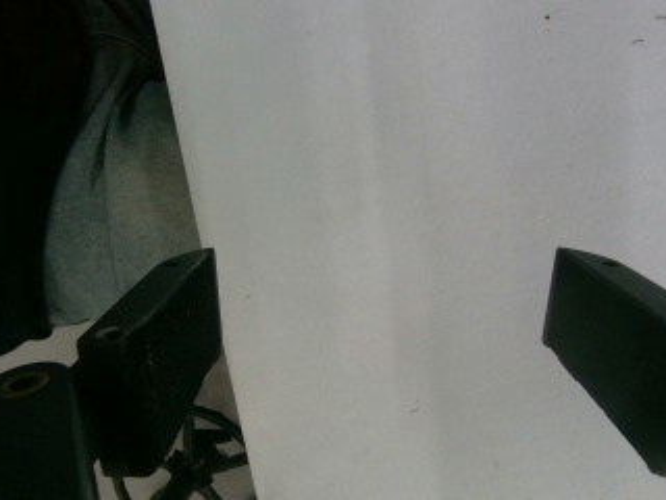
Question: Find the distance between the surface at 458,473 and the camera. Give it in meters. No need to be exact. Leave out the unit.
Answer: 0.24

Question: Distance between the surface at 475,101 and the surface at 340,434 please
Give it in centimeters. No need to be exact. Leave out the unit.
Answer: 19

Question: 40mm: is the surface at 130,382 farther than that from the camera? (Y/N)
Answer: Y.

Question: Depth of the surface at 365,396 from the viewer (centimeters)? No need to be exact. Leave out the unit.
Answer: 24

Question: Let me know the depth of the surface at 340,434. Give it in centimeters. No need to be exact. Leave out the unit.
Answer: 25

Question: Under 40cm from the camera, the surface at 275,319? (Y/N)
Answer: Y.

